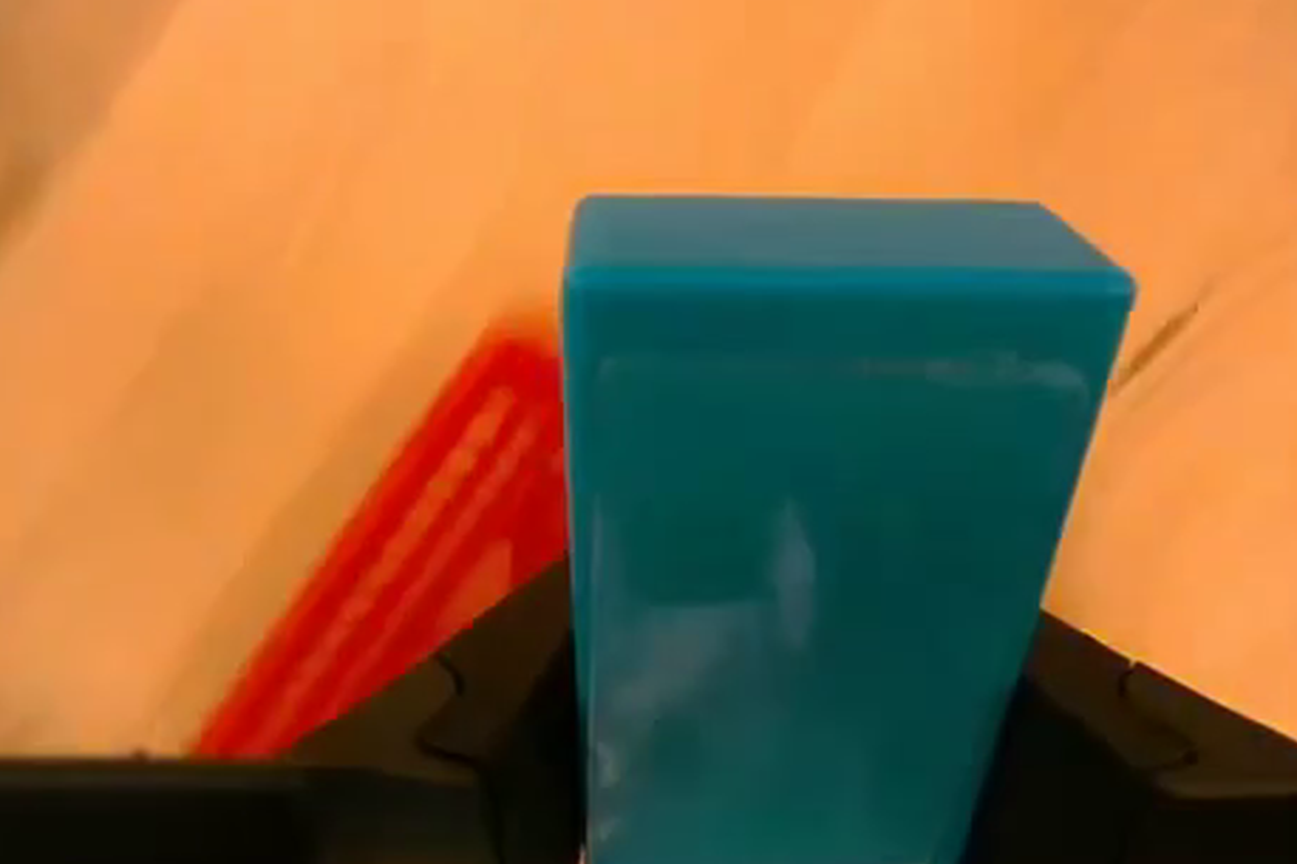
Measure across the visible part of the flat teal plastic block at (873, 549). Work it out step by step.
True span ≈ 3.5 cm
Endpoints: (570, 549), (1054, 549)
Span in pixels = 1054 - 570 = 484 px
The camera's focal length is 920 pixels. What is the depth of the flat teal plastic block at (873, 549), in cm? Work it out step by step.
Depth = focal length × true span / span in pixels = 920 × 3.5 / 484 = 6.7 cm
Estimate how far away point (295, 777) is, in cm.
3.5
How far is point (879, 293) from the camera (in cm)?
5.7
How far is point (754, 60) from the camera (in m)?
0.223
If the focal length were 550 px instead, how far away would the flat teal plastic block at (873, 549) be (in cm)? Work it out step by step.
Depth = focal length × true span / span in pixels = 550 × 3.5 / 484 = 4.0 cm
